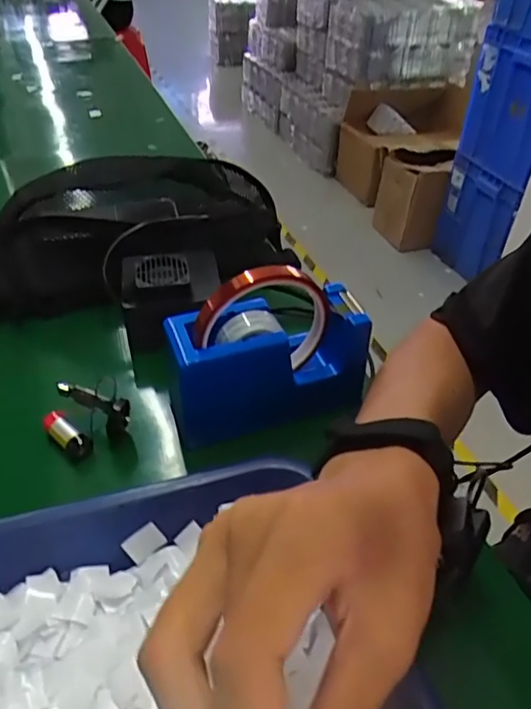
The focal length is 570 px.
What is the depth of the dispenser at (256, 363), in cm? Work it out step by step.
Edge pixels: (171, 374), (371, 320)
True size: about 13.2 cm
Apparent size = sqrt((371 - 171)^2 + (374 - 320)^2) = 207 px
Distance = focal length * true size / apparent size = 570 * 13.2 / 207 = 36.3 cm
